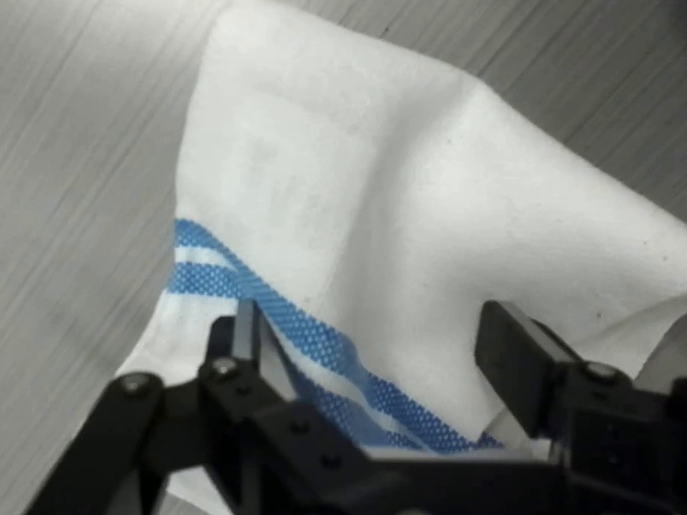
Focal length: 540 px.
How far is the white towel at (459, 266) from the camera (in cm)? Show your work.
Physical size: about 15.3 cm
Endpoints: (176, 180), (667, 329)
Size in the image = sqrt((667 - 176)^2 + (329 - 180)^2) = 513 px
Distance from the camera = focal length * physical size / size in the image = 540 * 15.3 / 513 = 16.1 cm
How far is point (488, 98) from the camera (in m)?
0.143
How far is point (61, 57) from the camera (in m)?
0.176
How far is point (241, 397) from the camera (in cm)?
11.1
